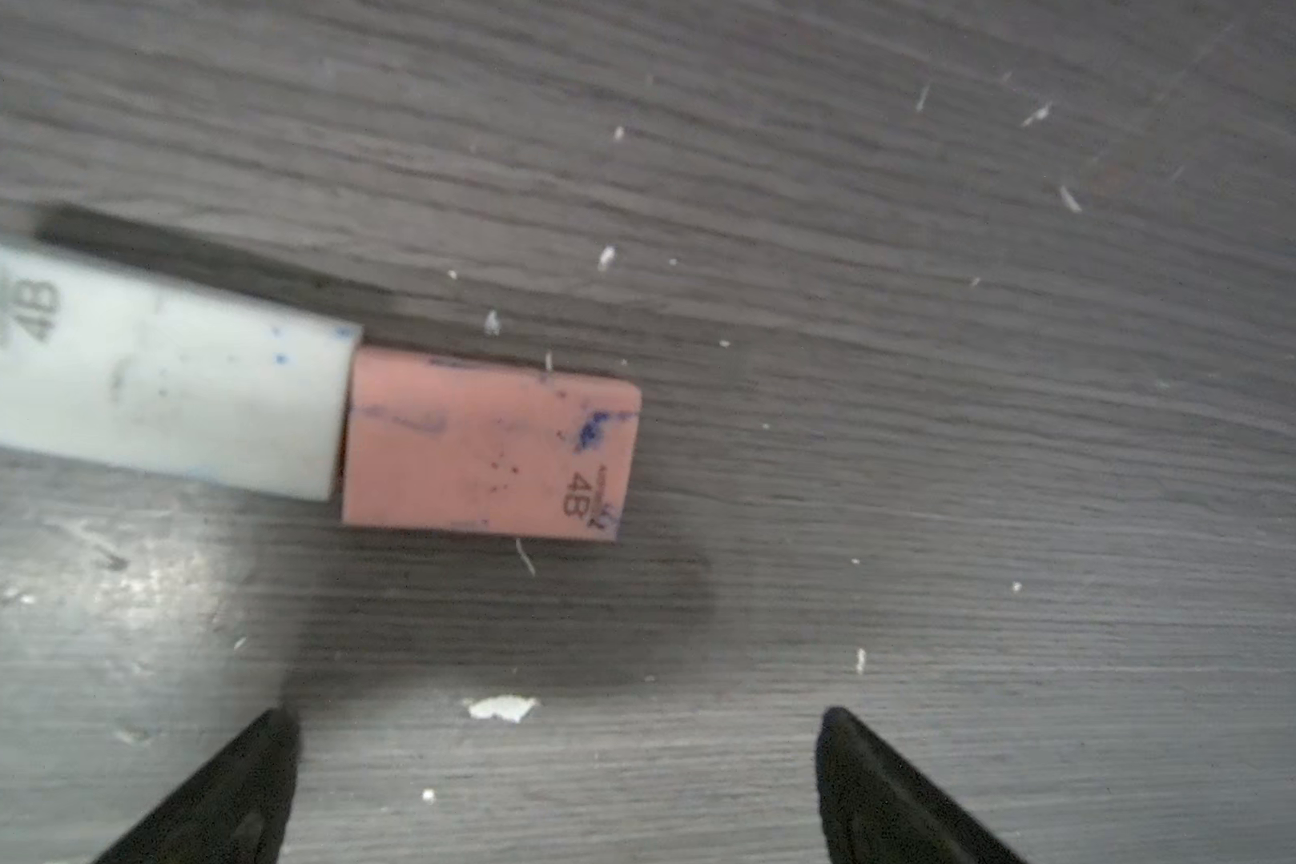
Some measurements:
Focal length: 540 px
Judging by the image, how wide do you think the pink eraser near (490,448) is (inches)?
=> 1.0 inches
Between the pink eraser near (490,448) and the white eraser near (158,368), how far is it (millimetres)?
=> 46 millimetres
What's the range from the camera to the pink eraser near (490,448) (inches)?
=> 3.2 inches
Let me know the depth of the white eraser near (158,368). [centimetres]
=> 7.3 centimetres
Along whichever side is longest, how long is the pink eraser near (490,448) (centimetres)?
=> 4.4 centimetres
